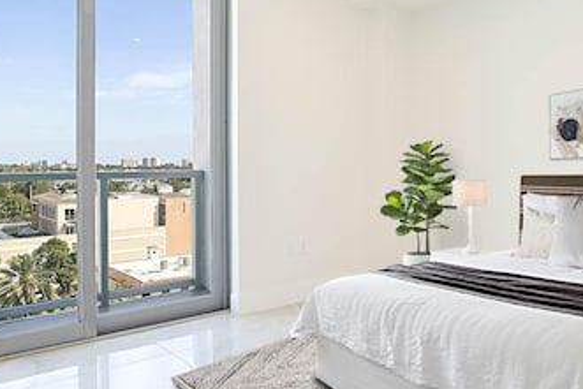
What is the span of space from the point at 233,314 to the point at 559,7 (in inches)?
139

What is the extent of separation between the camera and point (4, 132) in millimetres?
3928

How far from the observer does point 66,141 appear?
4091 millimetres

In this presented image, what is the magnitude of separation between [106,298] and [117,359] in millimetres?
912

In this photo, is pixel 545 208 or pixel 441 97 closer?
pixel 545 208

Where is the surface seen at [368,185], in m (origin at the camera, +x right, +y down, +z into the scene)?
(0.76, -0.09, 5.51)

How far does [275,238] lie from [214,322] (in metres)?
0.86

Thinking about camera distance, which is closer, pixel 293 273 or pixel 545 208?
pixel 545 208

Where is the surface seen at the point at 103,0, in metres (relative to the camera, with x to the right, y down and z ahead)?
(-1.36, -1.42, 4.26)

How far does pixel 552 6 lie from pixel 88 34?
346cm

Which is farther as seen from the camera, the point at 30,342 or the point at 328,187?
the point at 328,187

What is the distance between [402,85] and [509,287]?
3.25m

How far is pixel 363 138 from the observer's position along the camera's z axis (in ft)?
17.9

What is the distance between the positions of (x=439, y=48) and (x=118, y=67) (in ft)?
9.32

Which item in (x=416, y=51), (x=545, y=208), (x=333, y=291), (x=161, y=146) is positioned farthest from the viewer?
(x=416, y=51)

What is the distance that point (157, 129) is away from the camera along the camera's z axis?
15.2ft

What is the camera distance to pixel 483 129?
4876mm

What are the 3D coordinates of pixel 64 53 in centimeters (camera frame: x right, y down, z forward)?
(-154, -97, 405)

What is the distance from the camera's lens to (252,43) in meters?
4.69

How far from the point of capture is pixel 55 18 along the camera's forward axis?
4025 mm

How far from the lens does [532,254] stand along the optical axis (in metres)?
3.62

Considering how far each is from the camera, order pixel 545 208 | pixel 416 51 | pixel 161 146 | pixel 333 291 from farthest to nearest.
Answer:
pixel 416 51 → pixel 161 146 → pixel 545 208 → pixel 333 291

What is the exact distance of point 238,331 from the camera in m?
4.23
